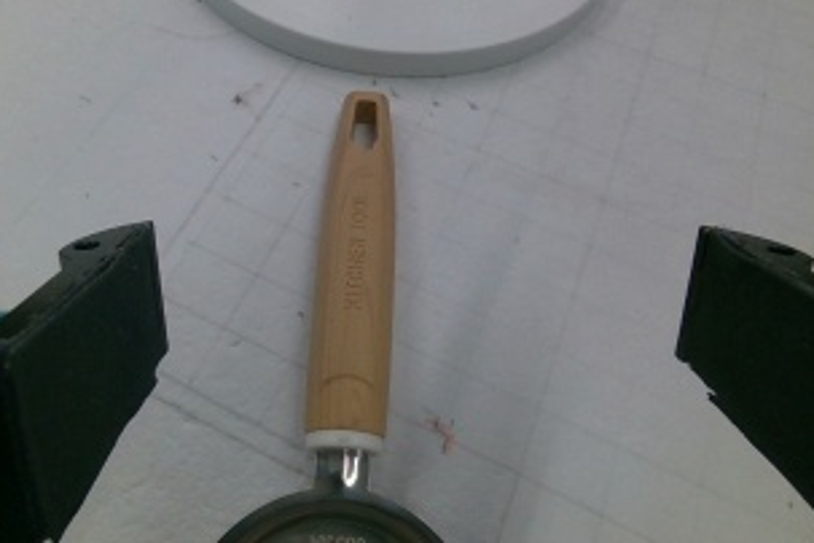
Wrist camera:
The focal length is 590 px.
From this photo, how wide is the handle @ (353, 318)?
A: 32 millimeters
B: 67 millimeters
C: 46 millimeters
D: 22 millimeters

D

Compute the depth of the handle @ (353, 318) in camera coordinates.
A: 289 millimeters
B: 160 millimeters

B

